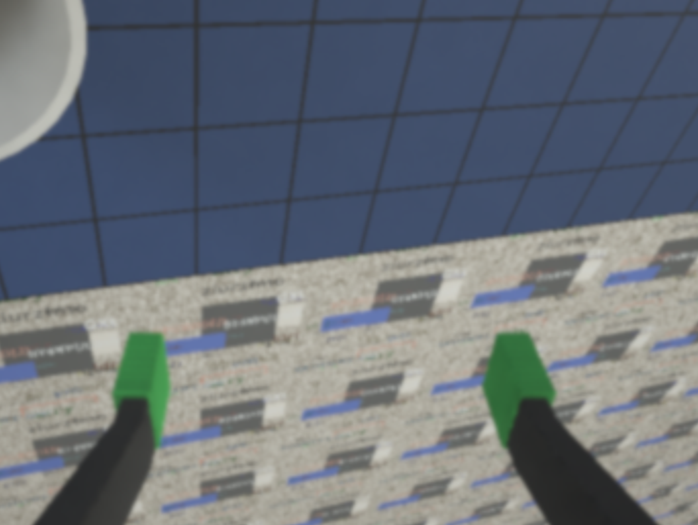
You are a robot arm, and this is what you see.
### How big is the depth gap between pixel [376, 315] and pixel [166, 31]?
a. 2198 mm
b. 1314 mm
b

### How far do you reckon pixel [376, 315] is from pixel [317, 101]?
a. 1287 mm
b. 628 mm
a

### What's the camera depth reading for pixel [170, 23]?
a. 113 mm
b. 210 mm
b

### Hey, which is nearer the camera, pixel [160, 260] or pixel [272, 415]?
a. pixel [272, 415]
b. pixel [160, 260]
b

### I'm checking: pixel [86, 264] further than 200 mm from the camera?
a. No
b. Yes
b

### What depth does the camera see pixel [317, 101] at?
a. 368 mm
b. 533 mm
c. 254 mm
d. 176 mm
c

